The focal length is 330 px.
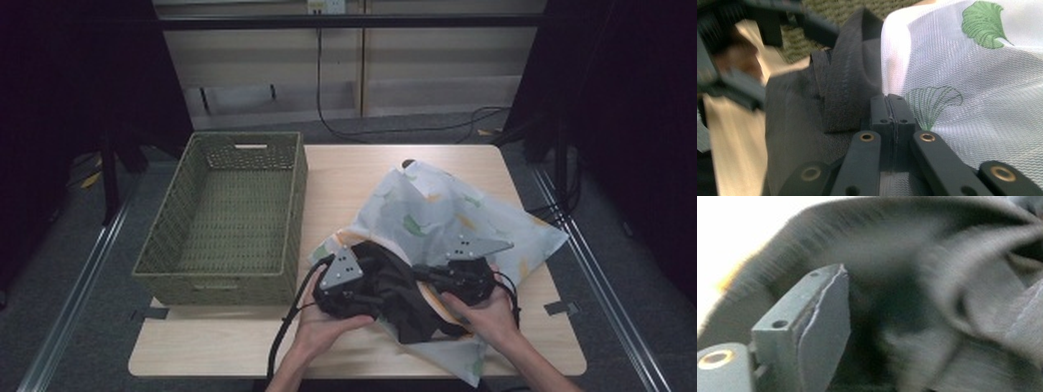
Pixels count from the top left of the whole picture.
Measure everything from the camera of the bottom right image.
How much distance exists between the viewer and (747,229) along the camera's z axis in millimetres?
315

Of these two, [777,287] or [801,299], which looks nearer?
[801,299]

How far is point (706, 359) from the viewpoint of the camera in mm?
73

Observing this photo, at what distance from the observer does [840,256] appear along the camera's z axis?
108mm

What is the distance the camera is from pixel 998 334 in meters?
0.082

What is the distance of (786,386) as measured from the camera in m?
0.078

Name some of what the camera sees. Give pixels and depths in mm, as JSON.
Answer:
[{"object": "black cloth", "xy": [925, 233], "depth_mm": 95}]

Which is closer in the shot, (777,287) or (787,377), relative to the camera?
(787,377)

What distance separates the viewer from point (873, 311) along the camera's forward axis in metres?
0.122

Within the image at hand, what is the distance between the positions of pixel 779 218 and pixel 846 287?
0.244m

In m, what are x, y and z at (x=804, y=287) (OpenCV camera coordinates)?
(-0.017, -0.002, 0.092)

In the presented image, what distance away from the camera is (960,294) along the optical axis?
3.34 inches

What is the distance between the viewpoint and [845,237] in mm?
103

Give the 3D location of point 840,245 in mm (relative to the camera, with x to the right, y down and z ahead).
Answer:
(-9, -16, 105)

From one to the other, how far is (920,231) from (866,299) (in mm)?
35

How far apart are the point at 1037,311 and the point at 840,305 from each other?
5.6cm

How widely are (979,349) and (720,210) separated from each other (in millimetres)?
321
